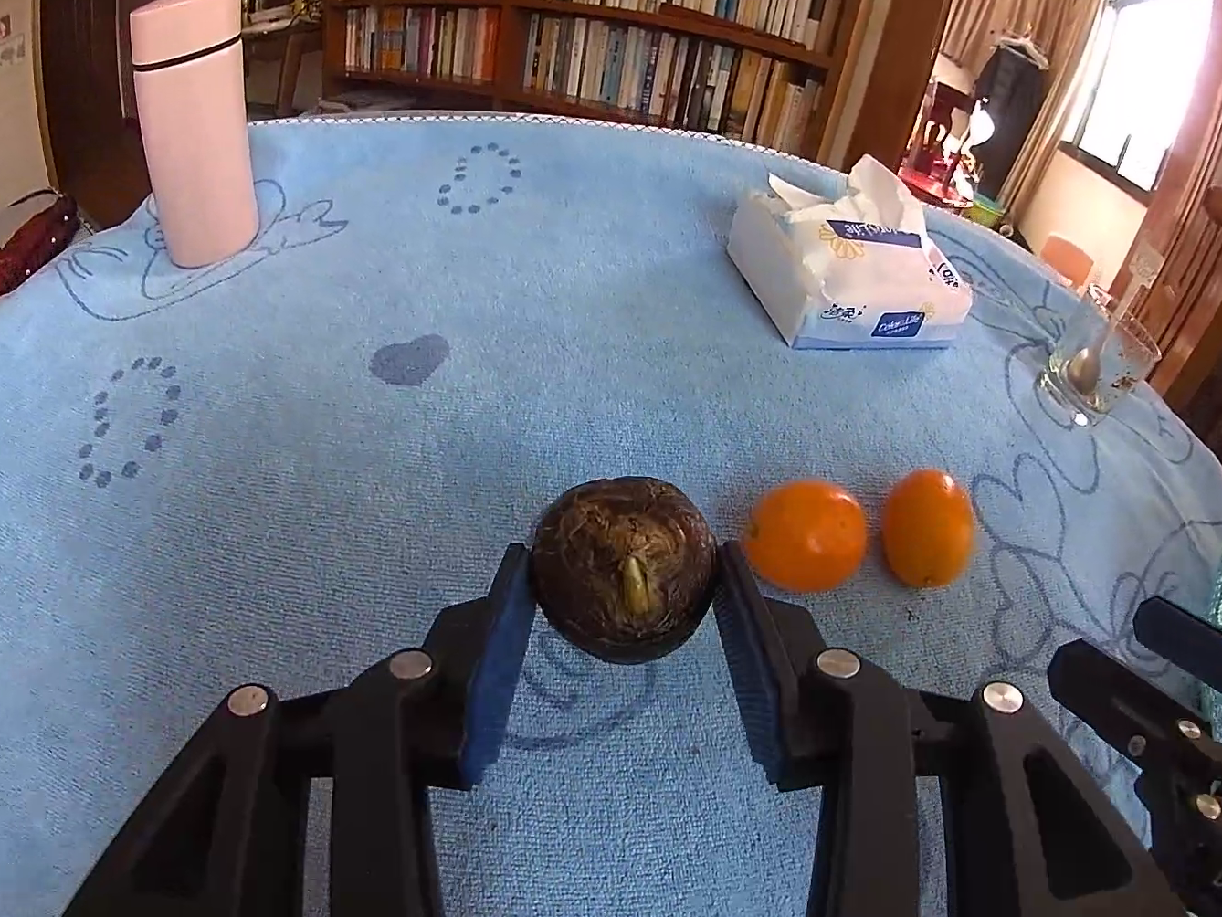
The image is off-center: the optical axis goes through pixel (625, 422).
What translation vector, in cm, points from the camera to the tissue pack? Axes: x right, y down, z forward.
(10.7, -6.7, 25.2)

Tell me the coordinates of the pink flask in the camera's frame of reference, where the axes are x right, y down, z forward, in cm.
(-22.9, -10.5, 24.7)

